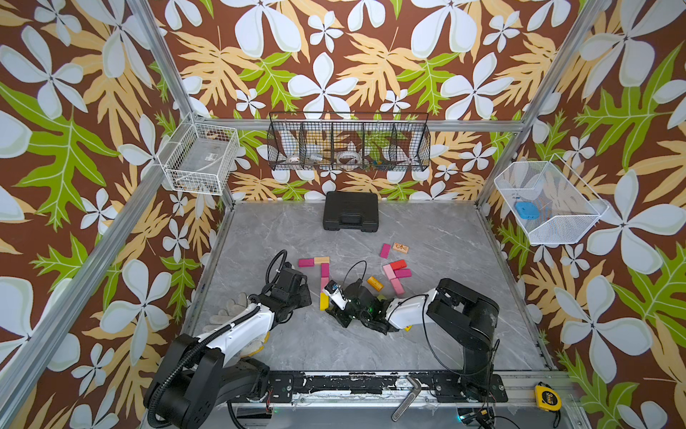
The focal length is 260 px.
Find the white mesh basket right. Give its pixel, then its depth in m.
(552, 205), 0.830 m
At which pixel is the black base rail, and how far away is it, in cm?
(281, 387), 75.4 cm
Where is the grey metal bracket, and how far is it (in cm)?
(402, 409), 71.8 cm
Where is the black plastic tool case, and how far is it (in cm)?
(366, 204), 116.9 cm
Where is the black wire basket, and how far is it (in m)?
(314, 140), 1.008 m
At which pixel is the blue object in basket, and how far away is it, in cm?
(525, 210), 83.7 cm
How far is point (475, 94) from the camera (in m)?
0.88
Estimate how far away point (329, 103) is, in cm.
90.4
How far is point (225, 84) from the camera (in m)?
0.86
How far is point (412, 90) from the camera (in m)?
0.87
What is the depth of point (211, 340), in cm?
45.9
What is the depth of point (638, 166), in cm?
58.8
